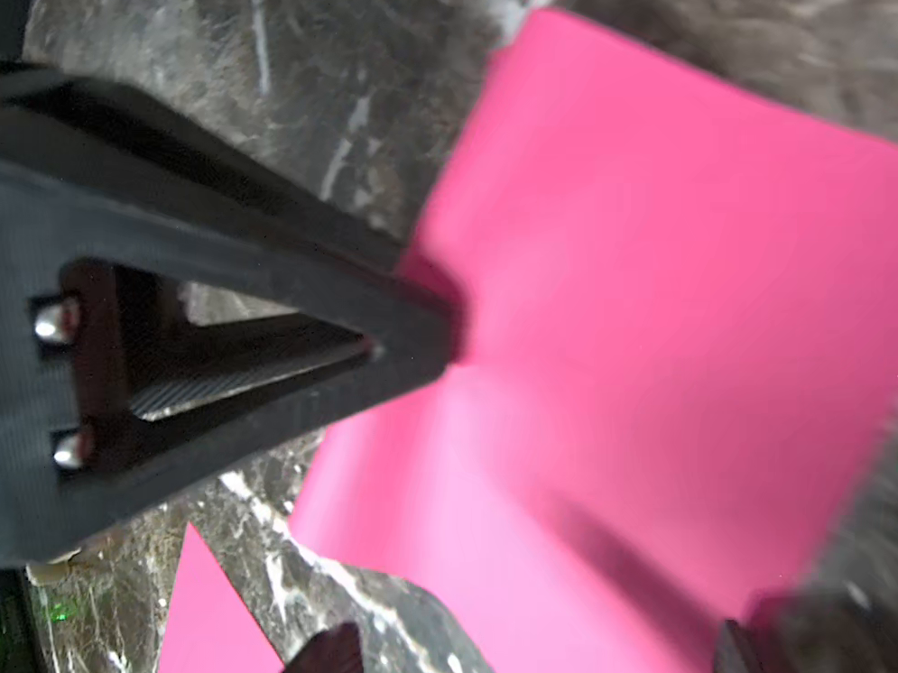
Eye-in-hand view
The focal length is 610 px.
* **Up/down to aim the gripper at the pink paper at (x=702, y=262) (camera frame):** up
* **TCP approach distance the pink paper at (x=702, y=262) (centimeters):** 3.5
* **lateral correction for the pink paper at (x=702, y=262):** right
